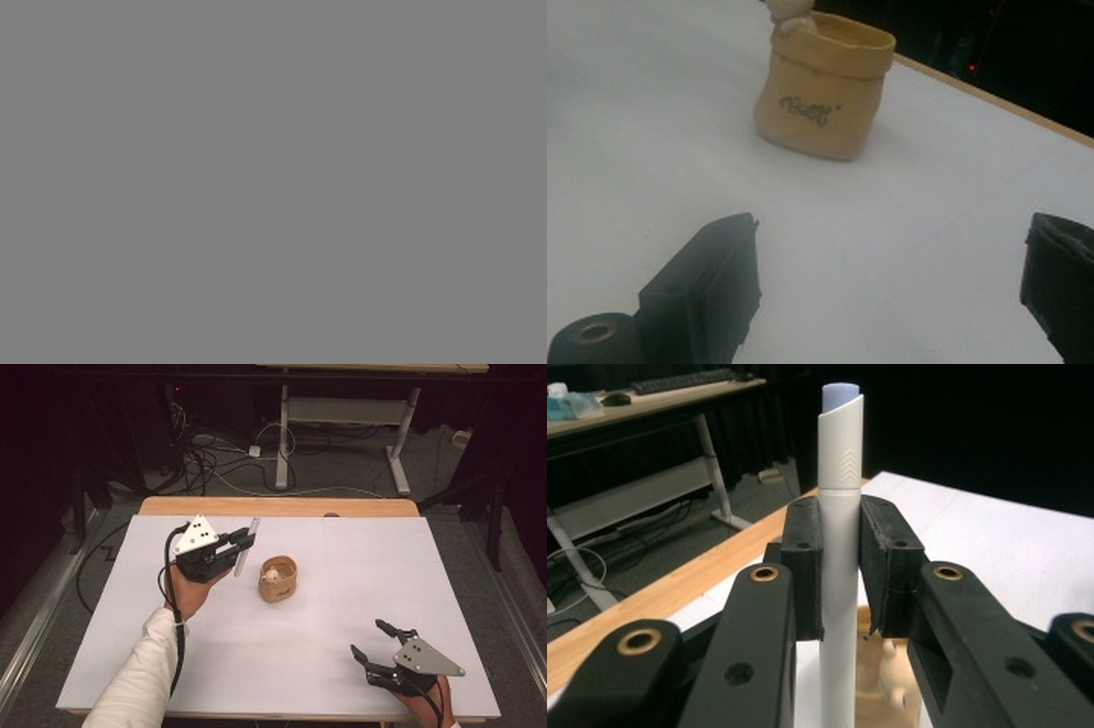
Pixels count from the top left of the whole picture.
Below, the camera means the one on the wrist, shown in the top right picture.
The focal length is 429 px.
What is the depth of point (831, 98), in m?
0.26
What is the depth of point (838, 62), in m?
0.25
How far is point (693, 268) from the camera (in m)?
0.07
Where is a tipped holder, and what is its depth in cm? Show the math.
Location: (823, 87)
Edge pixels: (770, 69), (879, 101)
Size in pixels = √((879 - 770)² + (101 - 69)²) = 114 px
Actual size ≈ 7.1 cm
Distance = focal length · actual size / size in pixels = 429 · 7.1 / 114 = 26.7 cm
